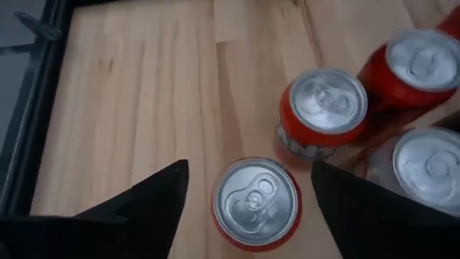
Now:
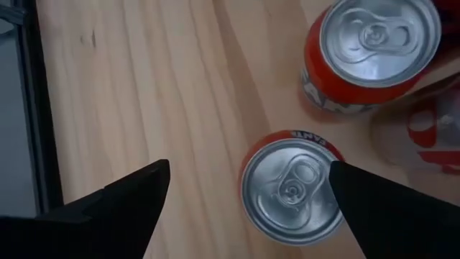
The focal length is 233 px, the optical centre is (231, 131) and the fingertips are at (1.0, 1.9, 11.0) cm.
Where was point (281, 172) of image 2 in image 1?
[248, 184]
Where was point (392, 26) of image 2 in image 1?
[337, 94]
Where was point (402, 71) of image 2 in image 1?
[345, 124]
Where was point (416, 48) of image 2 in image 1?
[353, 111]
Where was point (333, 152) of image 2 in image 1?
[290, 175]
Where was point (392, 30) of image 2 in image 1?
[338, 97]
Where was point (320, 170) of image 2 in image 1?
[278, 186]
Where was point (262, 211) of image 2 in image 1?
[228, 213]
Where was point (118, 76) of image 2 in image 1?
[123, 100]
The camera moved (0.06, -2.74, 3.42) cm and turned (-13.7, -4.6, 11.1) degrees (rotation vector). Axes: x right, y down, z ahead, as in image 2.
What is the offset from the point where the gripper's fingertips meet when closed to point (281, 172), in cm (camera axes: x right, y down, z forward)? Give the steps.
Same point in image 1: (248, 184)
Lens distortion: small
Without the rotation = (248, 184) rotated by (13.7, 4.6, -11.1) degrees = (271, 122)
Parallax in y = 122 - 172 = -50 px
Pixels from centre = 122 - 131 = -9 px
Depth = (focal length · move down - pixels from centre · move ahead) / parallax = (233 · (-2.74) - (-9) · 3.42) / (-50) = (-638.42 - (-30.78)) / (-50) = -607.64 / (-50) = 12.2 cm
Right of the camera = (x - centre x) · depth / focal length = (281 - 231) · 12.2 / 233 = 2.6 cm
Down from the camera = (y - centre y) · depth / focal length = (172 - 131) · 12.2 / 233 = 2.1 cm
From the fingertips = (right, down, depth) - fingertips = (2.6, 2.1, 12.2) - (1.0, 1.9, 11.0) = (1.6, 0.2, 1.2) cm
Between the fingers? maybe
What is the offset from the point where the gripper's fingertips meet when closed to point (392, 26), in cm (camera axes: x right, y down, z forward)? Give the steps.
Same point in image 1: (337, 94)
Lens distortion: small
Without the rotation = (337, 94) rotated by (13.7, 4.6, -11.1) degrees = (354, 6)
Parallax in x = 354 - 392 = -38 px
Pixels from centre = 354 - 231 = 123 px
Depth = (focal length · move right - pixels from centre · move ahead) / parallax = (233 · 0.06 - 123 · 3.42) / (-38) = (13.98 - 420.66) / (-38) = -406.68 / (-38) = 10.7 cm
Right of the camera = (x - centre x) · depth / focal length = (392 - 231) · 10.7 / 233 = 7.4 cm
Down from the camera = (y - centre y) · depth / focal length = (26 - 131) · 10.7 / 233 = -4.8 cm
From the fingertips = (right, down, depth) - fingertips = (7.4, -4.8, 10.7) - (1.0, 1.9, 11.0) = (6.4, -6.7, -0.3) cm
Between the fingers? no
